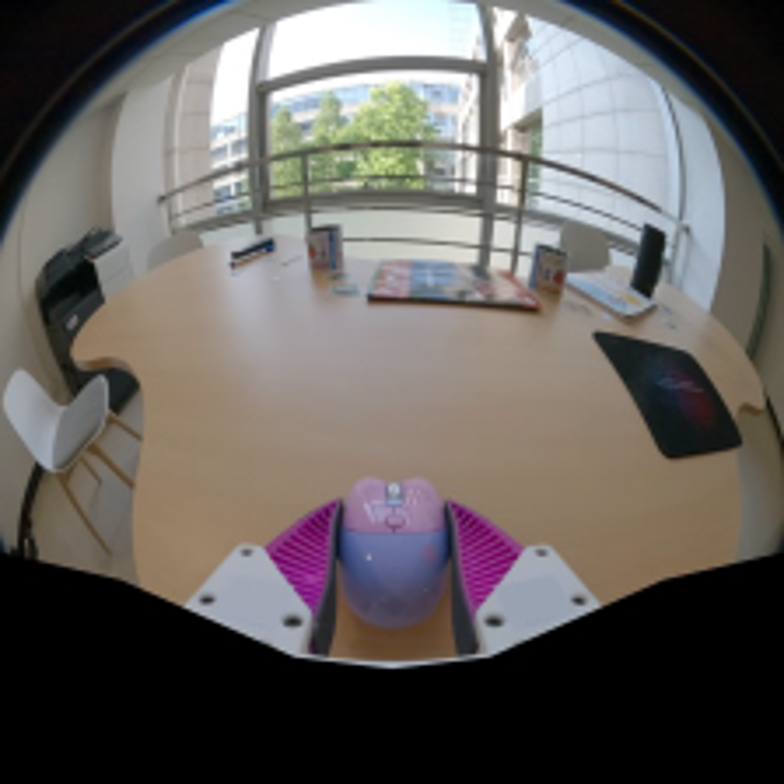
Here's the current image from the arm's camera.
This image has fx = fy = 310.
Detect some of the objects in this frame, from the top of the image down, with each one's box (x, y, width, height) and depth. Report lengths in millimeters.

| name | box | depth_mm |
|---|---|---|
| white chair | [560, 220, 49, 53] | 1152 |
| white chair | [147, 231, 56, 39] | 1196 |
| small card box | [528, 245, 39, 49] | 462 |
| colorful board game | [368, 259, 171, 53] | 510 |

